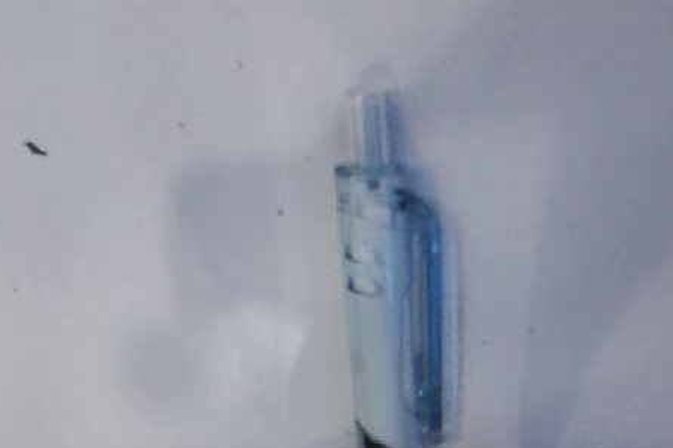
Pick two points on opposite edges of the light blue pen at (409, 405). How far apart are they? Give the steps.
Physical size ≈ 1.5 cm
Endpoints: (355, 410), (442, 403)
Size in pixels = sqrt((442 - 355)^2 + (410 - 403)^2) = 87 px
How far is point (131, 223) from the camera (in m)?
0.13
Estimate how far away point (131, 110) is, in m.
0.12
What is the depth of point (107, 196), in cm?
12.6
